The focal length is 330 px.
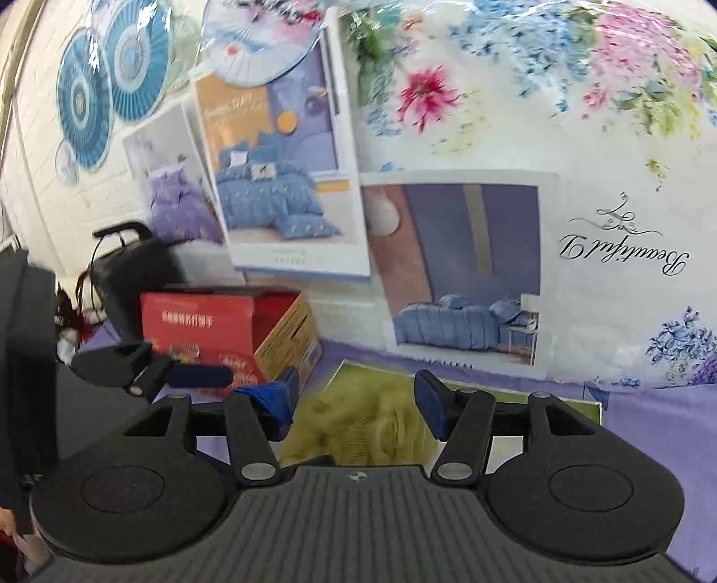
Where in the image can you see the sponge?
(359, 431)

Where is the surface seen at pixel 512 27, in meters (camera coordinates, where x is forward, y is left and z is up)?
(0.176, -0.118, 0.205)

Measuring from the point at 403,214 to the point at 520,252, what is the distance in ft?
0.360

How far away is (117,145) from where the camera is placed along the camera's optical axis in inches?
16.58

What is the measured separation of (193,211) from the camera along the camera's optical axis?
426mm

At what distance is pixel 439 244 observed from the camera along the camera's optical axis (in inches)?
11.82

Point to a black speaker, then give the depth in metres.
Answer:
[130,269], 0.417 metres

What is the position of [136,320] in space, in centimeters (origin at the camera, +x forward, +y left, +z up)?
(42.6, 33.8, -4.2)

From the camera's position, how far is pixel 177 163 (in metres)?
0.389

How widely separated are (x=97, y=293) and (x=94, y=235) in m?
0.106

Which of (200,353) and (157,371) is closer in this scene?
(157,371)

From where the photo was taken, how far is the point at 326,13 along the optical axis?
0.225 metres

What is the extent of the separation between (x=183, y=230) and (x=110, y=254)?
0.434 feet

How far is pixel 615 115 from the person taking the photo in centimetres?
17.2

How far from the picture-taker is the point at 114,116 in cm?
38.7

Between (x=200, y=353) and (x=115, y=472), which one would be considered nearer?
(x=115, y=472)

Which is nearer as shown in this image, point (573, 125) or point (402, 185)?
point (573, 125)

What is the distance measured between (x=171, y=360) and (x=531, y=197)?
0.276 m

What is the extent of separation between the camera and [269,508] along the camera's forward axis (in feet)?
0.141
